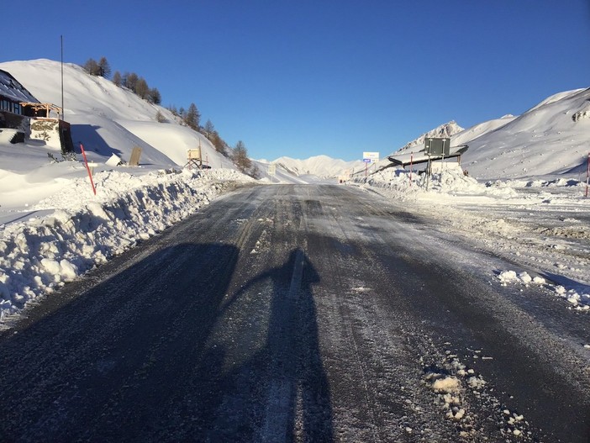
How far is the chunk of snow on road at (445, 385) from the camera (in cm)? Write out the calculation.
Edge pixels: (431, 384), (459, 387)
Physical span ≈ 21.8 cm
Span in the image = √((459 - 431)² + (387 - 384)²) = 28 px
Focal length ≈ 370 px
Distance = focal length · physical span / span in the image = 370 · 21.8 / 28 = 288.1 cm
